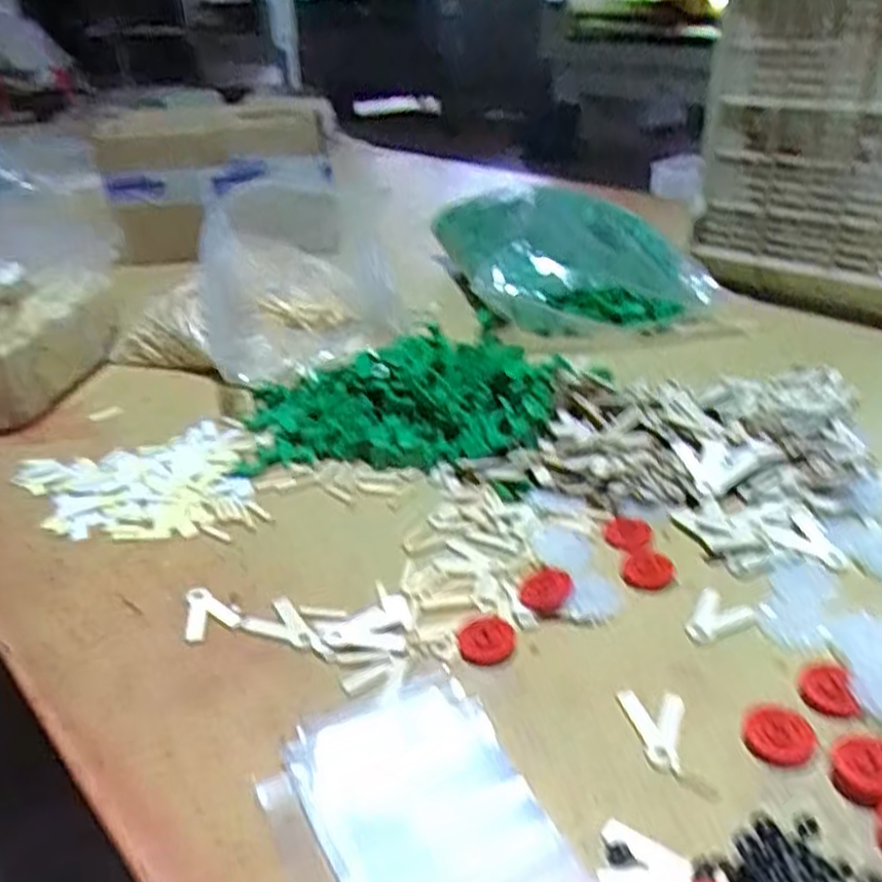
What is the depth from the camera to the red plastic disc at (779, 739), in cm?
39.1
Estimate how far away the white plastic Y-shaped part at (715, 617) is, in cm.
46.3
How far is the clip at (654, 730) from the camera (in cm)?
39.6
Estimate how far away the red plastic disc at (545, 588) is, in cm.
48.1
